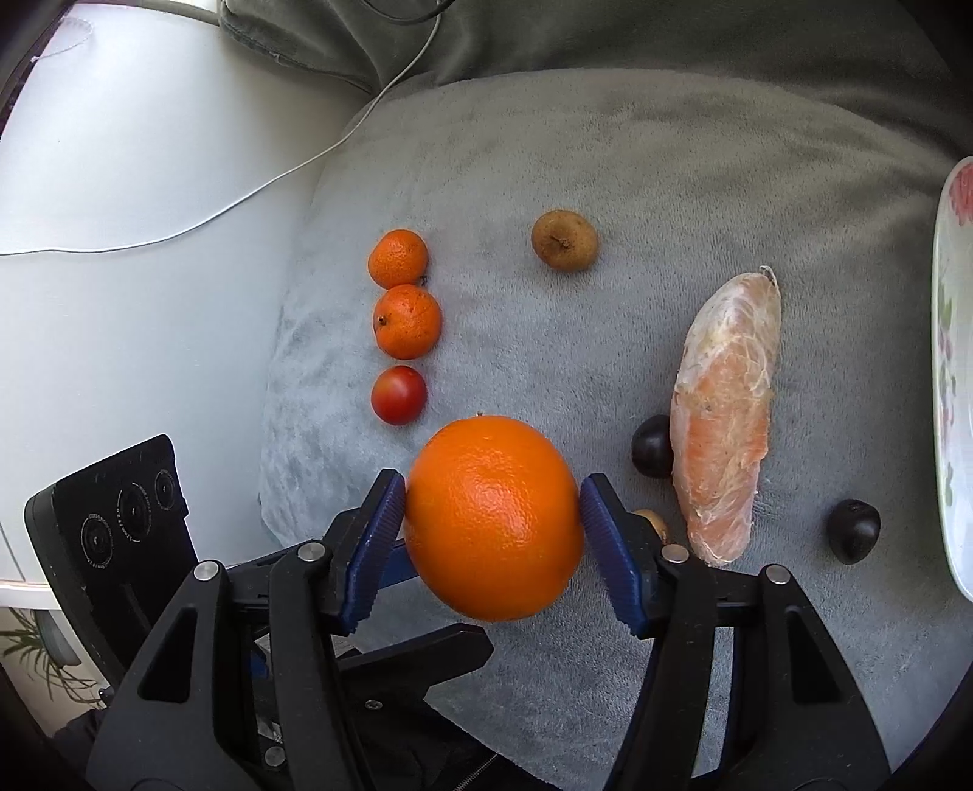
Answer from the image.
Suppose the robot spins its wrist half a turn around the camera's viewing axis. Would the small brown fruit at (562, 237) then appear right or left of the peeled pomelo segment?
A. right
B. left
A

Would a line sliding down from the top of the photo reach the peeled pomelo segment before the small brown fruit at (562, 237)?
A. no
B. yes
A

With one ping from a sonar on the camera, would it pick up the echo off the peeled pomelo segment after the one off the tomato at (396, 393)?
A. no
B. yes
A

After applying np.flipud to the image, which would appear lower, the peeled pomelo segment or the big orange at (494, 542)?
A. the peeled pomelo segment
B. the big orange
A

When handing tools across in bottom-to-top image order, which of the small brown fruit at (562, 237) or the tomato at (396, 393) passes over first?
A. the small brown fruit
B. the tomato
B

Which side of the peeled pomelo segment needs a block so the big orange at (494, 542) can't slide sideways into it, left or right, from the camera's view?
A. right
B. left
B

